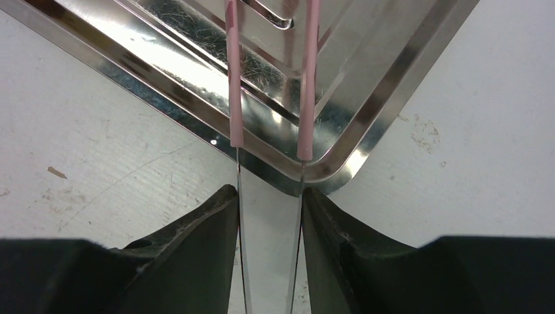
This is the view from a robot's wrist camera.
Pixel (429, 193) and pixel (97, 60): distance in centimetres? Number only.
23.6
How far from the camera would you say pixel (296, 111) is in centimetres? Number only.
18.8
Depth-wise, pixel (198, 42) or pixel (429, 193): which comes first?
pixel (198, 42)
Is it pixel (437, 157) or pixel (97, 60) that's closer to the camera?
pixel (97, 60)
